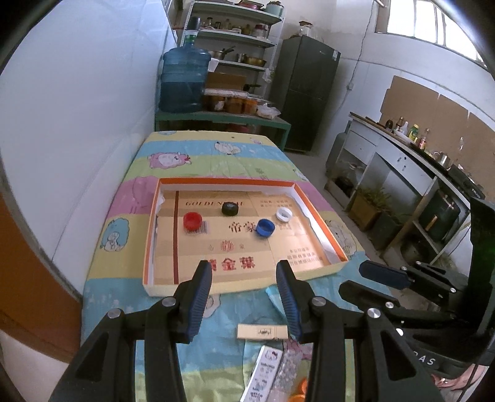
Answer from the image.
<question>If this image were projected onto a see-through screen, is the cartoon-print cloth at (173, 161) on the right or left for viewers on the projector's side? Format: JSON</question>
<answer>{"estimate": "left"}</answer>
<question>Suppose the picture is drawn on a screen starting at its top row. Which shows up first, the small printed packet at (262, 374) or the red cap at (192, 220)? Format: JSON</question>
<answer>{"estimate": "the red cap"}</answer>
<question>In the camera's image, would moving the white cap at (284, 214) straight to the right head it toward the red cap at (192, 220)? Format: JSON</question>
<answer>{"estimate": "no"}</answer>
